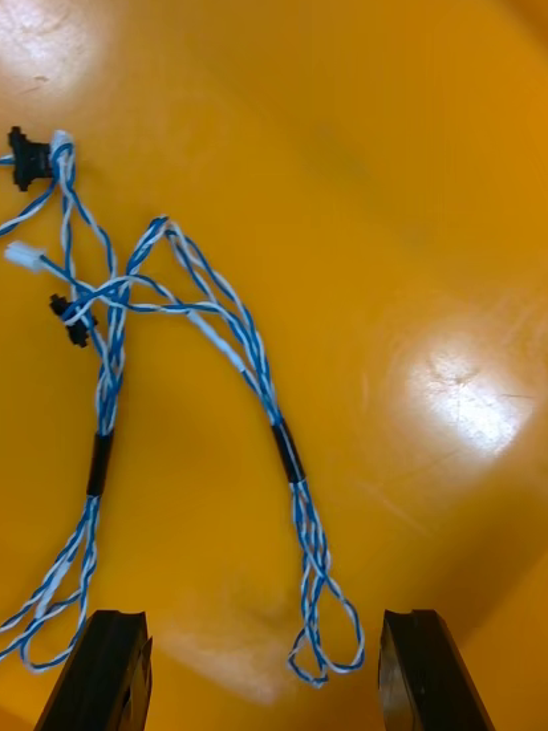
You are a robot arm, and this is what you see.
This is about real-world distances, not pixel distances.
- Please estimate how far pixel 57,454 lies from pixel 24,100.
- It's about 99 millimeters.
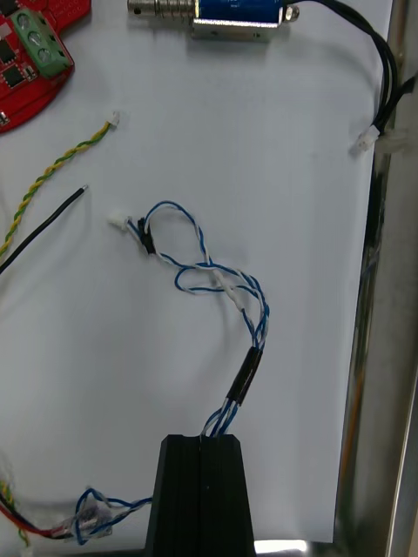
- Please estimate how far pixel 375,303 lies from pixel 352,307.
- It's about 10 millimeters.
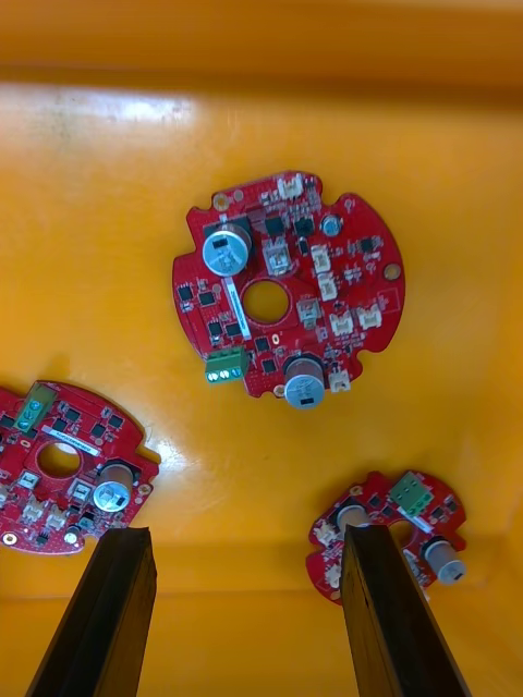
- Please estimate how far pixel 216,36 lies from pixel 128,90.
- It's about 35 millimeters.
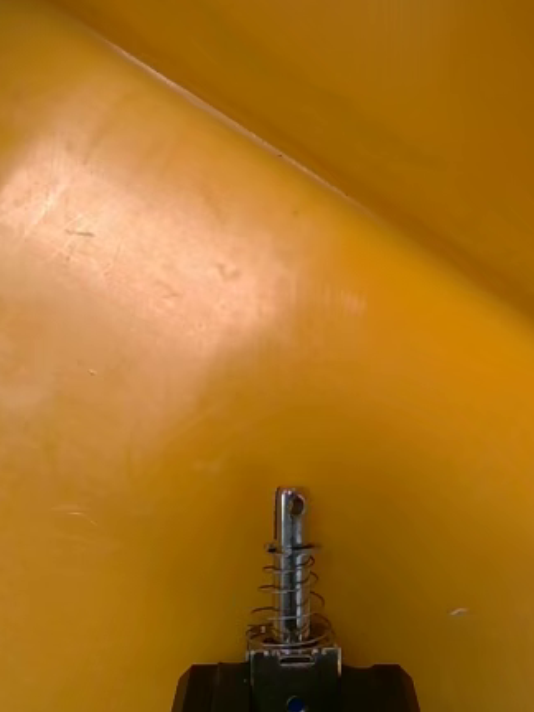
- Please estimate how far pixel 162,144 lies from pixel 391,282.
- It's about 47 millimeters.
